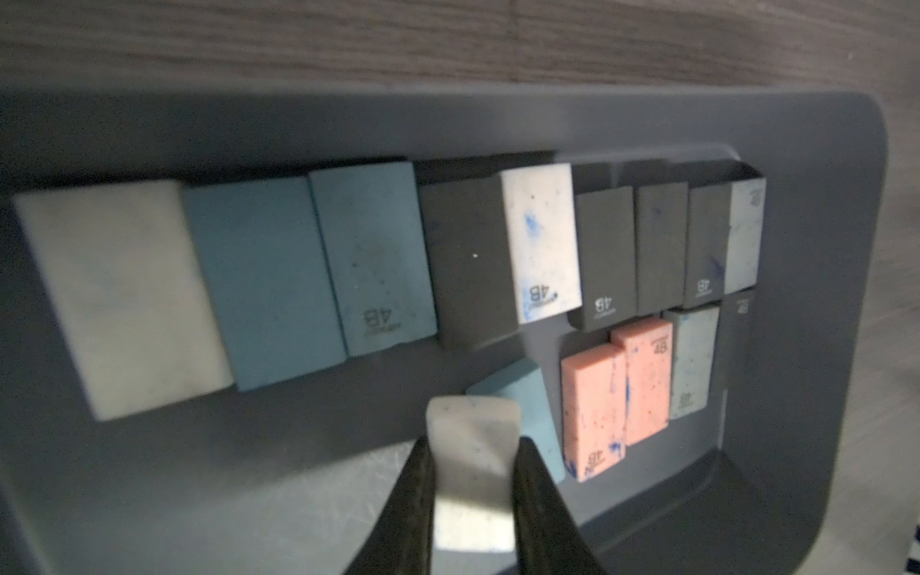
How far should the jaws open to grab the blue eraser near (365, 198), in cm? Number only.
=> 2.3
